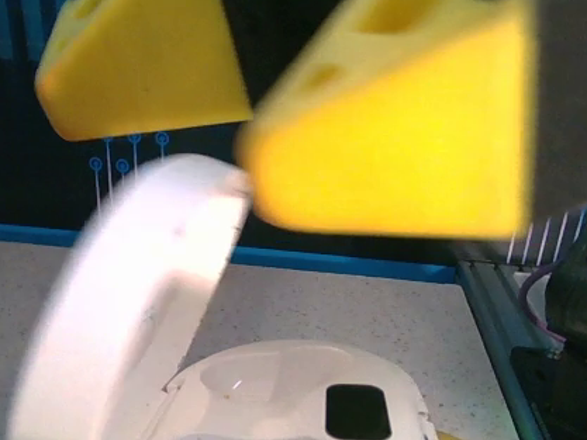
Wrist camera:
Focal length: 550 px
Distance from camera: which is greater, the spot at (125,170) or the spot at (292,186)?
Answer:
spot at (125,170)
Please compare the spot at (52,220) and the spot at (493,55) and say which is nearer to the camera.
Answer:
spot at (493,55)
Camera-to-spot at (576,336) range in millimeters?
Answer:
351
